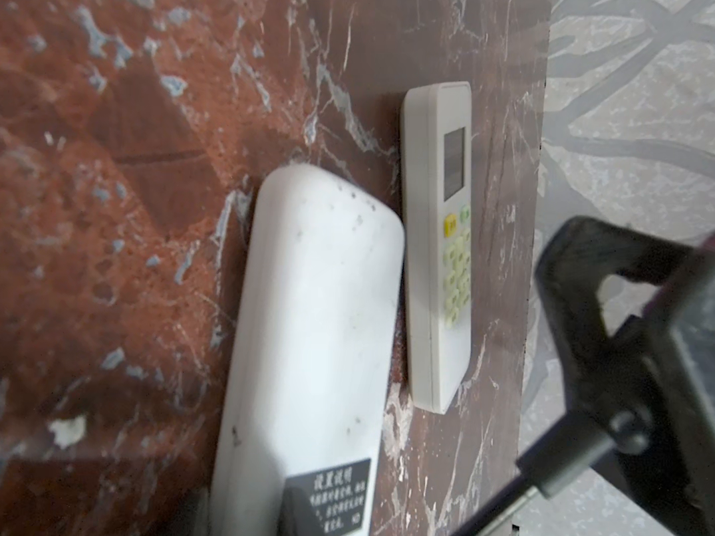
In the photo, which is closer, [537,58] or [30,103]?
[30,103]

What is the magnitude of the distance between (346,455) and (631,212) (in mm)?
634

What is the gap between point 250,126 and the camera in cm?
10.2

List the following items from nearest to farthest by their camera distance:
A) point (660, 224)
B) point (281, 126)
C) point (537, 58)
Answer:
point (281, 126)
point (537, 58)
point (660, 224)

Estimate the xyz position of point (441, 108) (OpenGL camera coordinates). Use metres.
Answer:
(0.029, 0.056, -0.179)

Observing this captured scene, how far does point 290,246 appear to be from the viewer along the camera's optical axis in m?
0.096

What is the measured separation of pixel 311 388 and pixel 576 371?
0.211ft

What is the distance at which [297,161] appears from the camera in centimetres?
12.2

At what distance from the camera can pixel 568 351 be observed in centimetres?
12.3

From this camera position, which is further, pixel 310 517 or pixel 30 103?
pixel 310 517

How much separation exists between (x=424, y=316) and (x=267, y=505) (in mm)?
120

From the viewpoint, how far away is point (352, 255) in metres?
0.114

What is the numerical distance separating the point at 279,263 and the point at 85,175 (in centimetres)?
4.3

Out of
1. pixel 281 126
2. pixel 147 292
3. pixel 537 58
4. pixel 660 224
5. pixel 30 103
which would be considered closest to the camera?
pixel 30 103

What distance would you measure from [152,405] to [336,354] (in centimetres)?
4.6

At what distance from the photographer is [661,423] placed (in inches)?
4.55

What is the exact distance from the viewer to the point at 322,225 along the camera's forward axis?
103 millimetres

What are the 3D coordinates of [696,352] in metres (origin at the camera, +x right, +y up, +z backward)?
(0.053, -0.013, -0.090)

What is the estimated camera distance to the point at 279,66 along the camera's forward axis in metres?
0.112

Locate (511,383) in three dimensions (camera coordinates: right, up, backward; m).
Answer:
(0.153, -0.114, -0.536)

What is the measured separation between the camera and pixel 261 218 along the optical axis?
10.0cm

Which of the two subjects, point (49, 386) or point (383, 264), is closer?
point (49, 386)

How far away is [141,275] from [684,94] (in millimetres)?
719
